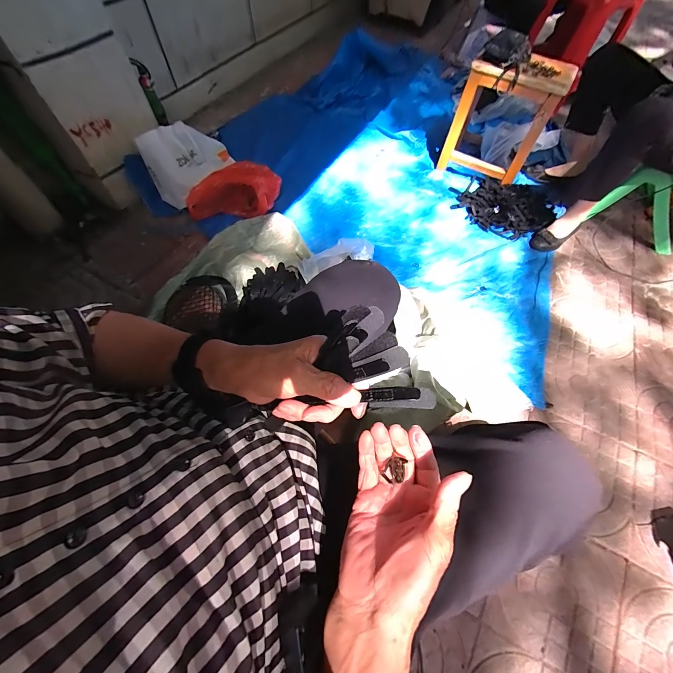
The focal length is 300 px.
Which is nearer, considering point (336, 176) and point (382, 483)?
point (382, 483)

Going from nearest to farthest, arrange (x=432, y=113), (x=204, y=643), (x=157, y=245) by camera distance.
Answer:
(x=204, y=643), (x=157, y=245), (x=432, y=113)

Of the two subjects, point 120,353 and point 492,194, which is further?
point 492,194

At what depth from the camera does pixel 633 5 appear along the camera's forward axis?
1.25 m

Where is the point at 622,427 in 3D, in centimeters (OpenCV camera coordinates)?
(72.6, 23.2, 76.5)

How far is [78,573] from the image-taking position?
0.18 metres

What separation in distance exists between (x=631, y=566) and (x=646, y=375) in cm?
49.2

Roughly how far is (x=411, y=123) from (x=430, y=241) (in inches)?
31.25

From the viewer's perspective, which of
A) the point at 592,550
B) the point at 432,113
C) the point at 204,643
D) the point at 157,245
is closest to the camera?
the point at 204,643

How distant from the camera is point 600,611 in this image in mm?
605

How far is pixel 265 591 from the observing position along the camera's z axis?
237 millimetres

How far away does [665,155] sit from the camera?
0.82 metres

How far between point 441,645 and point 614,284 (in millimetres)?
1174

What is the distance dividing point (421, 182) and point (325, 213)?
1.487 feet

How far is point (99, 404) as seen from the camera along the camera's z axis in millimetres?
251

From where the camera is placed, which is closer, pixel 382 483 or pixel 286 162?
pixel 382 483

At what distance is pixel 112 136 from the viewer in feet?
3.23

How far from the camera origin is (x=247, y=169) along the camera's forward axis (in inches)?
41.22

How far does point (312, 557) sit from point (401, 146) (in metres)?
1.56

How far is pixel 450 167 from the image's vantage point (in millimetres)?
1266

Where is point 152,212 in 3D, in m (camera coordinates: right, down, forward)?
(-0.656, -0.442, 1.074)

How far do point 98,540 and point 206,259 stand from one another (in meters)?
0.92

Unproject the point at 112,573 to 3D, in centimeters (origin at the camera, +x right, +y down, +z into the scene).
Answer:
(-13.8, 14.6, 18.6)
